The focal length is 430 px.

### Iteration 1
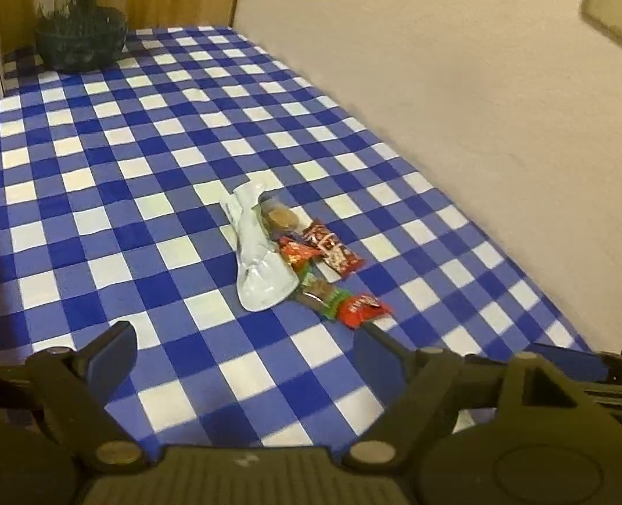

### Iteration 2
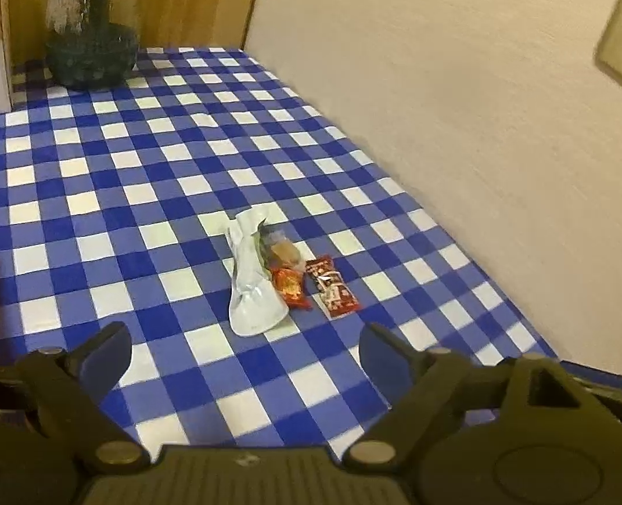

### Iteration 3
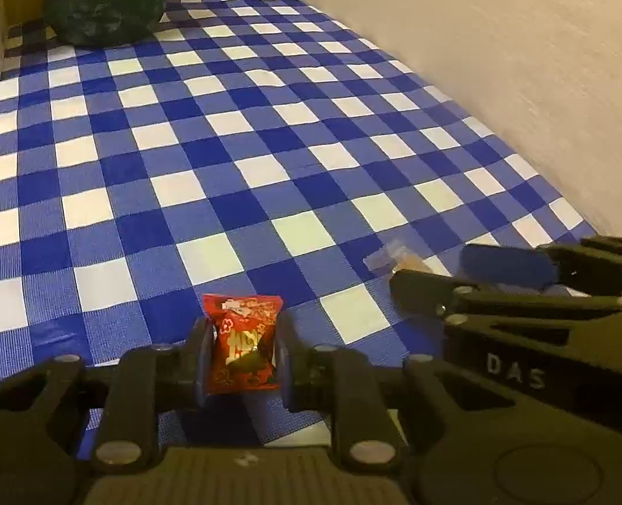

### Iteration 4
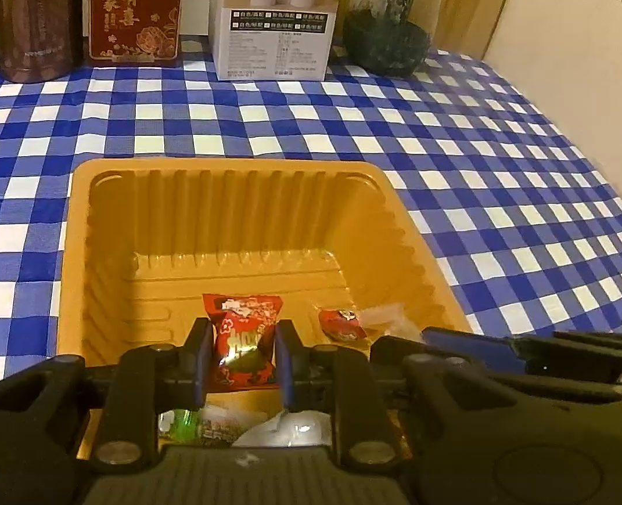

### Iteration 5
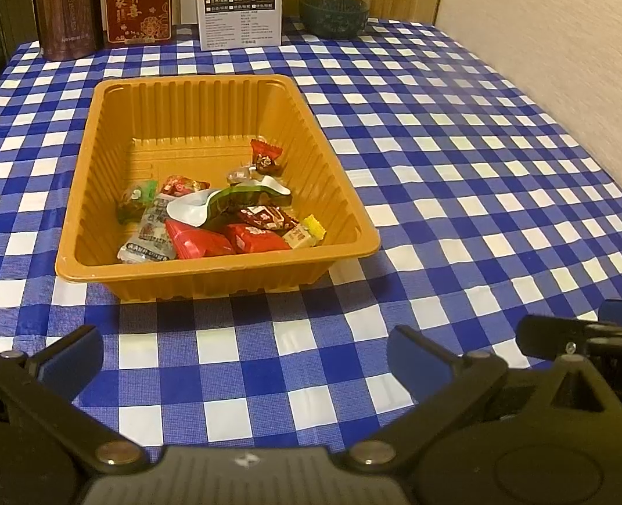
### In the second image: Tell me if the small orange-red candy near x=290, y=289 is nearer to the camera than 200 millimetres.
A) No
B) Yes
A

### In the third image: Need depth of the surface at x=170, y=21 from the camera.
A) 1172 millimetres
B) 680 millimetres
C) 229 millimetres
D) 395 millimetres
D

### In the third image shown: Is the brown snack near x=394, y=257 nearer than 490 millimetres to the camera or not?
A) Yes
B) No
A

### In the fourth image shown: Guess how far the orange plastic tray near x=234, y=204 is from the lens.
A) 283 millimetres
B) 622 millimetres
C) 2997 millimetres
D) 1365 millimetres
A

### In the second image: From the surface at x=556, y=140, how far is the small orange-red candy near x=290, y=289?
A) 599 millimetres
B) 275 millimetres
B

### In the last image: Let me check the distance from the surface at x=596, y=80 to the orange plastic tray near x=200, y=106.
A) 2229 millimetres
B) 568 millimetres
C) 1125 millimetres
B

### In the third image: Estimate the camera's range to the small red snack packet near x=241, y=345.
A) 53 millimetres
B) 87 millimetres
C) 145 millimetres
C

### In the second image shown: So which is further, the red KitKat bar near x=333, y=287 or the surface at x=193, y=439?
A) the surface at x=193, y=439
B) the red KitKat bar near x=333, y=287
B

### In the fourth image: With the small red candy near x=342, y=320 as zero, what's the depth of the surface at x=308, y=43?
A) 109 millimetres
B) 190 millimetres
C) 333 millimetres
B

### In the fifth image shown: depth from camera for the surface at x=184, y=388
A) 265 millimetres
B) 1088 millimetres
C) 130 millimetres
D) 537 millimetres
A

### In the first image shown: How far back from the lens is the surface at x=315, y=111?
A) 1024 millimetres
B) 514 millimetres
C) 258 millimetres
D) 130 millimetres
B

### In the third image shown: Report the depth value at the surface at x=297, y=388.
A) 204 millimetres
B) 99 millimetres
B

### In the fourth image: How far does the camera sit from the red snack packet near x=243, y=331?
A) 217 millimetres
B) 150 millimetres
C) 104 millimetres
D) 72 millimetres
B

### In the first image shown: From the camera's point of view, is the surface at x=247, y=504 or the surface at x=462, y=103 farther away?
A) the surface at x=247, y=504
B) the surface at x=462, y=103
B

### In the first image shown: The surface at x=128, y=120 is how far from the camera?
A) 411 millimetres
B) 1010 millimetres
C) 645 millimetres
A

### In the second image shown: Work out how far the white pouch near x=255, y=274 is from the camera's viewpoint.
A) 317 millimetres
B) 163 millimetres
A

